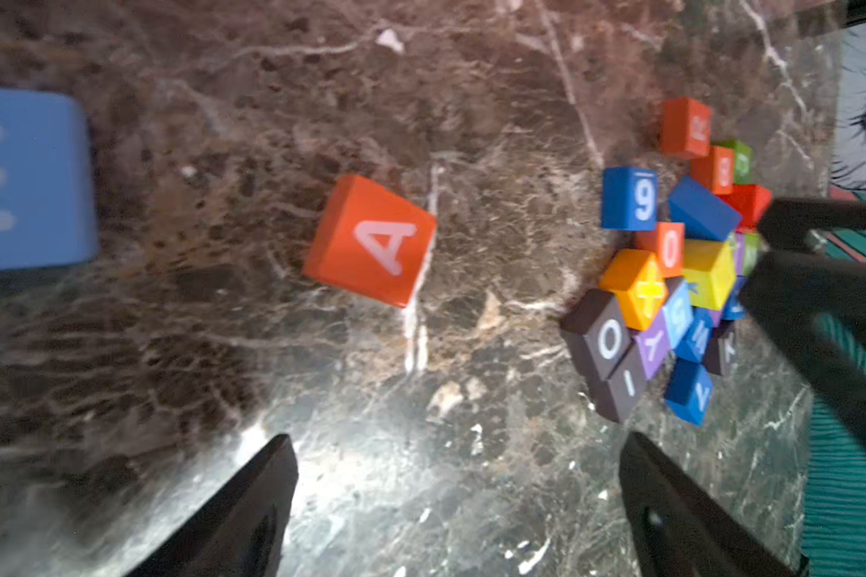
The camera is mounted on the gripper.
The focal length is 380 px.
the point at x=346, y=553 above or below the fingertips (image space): below
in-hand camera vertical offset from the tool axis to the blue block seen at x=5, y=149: up 0.07 m
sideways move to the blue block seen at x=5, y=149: left 0.08 m
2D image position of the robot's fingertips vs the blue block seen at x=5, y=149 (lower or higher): lower
